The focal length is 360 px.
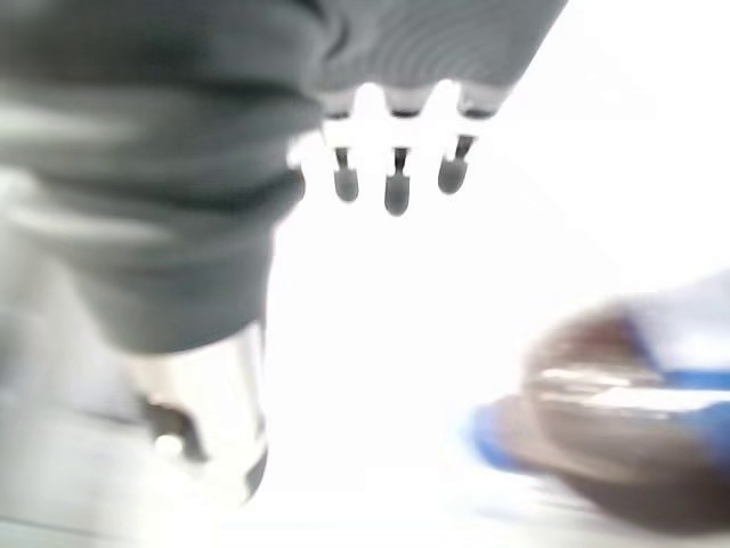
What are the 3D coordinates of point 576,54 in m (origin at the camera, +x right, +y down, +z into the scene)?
(0.126, -0.131, 0.199)

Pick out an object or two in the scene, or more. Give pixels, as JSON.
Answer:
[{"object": "drink bottle", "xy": [617, 400]}]

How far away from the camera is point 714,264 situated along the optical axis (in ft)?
0.553

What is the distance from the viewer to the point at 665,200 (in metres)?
0.182

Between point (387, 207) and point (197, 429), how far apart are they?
88 mm

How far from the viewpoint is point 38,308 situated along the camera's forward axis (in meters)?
0.204

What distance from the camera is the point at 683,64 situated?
185 mm

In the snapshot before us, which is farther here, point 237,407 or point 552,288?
point 552,288

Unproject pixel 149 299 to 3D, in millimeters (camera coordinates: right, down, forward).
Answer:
(-34, 1, 62)

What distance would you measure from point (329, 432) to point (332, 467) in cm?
1.7

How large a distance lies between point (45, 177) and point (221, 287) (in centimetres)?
2.9

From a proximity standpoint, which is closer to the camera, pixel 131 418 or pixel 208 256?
pixel 208 256

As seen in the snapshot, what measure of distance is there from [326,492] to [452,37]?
0.184 meters

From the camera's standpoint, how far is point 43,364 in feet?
0.656

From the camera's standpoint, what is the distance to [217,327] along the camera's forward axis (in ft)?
0.234

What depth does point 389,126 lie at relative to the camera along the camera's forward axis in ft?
0.334

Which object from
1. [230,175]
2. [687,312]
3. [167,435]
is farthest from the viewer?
[687,312]

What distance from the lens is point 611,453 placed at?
159mm
